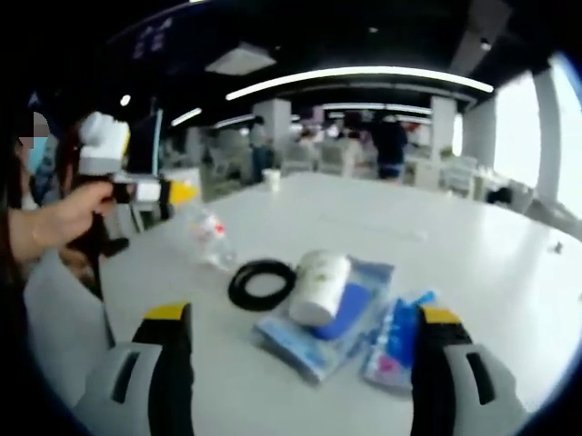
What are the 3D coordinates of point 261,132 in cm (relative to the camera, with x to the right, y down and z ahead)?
(-72.0, -170.2, 334.3)

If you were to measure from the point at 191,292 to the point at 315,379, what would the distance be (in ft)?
0.787

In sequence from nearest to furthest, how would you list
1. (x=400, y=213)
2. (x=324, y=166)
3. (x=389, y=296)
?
(x=389, y=296) → (x=400, y=213) → (x=324, y=166)

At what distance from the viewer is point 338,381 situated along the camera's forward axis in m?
0.150

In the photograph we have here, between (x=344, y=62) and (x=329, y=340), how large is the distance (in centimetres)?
439.3

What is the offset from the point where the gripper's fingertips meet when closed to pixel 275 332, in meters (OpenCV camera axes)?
(-0.039, 0.073, 0.067)

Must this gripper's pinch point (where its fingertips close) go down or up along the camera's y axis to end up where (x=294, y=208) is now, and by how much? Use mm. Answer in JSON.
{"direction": "up", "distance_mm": 98}

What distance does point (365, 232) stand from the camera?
460 mm

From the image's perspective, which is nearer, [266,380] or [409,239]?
[266,380]

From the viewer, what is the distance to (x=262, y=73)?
3.336 meters

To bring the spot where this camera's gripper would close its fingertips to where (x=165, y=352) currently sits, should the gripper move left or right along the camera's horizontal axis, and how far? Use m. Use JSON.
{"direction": "left", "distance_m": 0.067}

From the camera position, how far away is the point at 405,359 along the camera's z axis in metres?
0.155

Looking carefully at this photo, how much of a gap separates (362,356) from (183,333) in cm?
20.0

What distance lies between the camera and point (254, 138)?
3362 millimetres

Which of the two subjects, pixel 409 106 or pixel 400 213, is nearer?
pixel 400 213

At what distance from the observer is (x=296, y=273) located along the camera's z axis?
30.6cm

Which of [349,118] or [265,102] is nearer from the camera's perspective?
[349,118]

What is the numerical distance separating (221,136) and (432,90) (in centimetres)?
620.5

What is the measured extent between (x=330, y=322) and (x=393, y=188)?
0.823m

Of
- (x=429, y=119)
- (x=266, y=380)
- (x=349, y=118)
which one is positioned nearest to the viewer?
(x=266, y=380)

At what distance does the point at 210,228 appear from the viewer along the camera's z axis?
304 millimetres

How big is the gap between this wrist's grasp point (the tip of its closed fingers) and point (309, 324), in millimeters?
109

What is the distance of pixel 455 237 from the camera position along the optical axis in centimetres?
40.5

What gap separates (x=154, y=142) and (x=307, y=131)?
3142 mm

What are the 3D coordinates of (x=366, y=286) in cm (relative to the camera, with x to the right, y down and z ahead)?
(10.6, 10.2, 27.8)

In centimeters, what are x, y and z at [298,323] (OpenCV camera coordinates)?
(-0.1, 13.1, 22.2)

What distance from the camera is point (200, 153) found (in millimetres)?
5008
